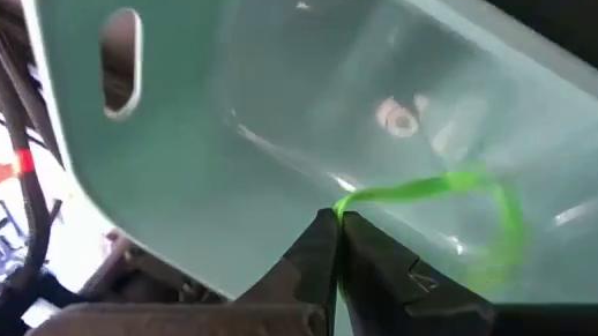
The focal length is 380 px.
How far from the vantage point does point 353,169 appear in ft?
0.51

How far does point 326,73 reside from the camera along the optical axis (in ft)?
0.42

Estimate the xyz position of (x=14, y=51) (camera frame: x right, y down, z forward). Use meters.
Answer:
(-0.132, -0.054, 0.173)

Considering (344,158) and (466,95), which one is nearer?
(466,95)

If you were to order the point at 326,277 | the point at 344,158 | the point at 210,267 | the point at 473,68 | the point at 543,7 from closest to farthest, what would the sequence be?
the point at 326,277, the point at 543,7, the point at 473,68, the point at 210,267, the point at 344,158

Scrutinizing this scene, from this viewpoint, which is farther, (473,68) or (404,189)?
(404,189)

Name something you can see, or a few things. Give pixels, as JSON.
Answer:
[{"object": "green rubber band", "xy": [486, 216]}, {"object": "light teal basket", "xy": [221, 88]}]

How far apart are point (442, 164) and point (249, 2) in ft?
0.29

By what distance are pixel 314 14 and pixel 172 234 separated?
88 mm

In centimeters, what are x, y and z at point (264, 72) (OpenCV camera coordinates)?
(-1.3, -3.6, 13.9)

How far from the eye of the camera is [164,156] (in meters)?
0.15

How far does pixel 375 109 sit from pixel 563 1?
61 mm

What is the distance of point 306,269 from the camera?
0.228 feet

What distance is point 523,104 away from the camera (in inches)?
4.35

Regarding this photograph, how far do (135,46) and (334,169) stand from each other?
0.314 ft

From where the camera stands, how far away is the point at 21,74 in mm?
175

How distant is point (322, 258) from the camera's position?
0.07 meters

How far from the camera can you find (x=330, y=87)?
0.13 metres
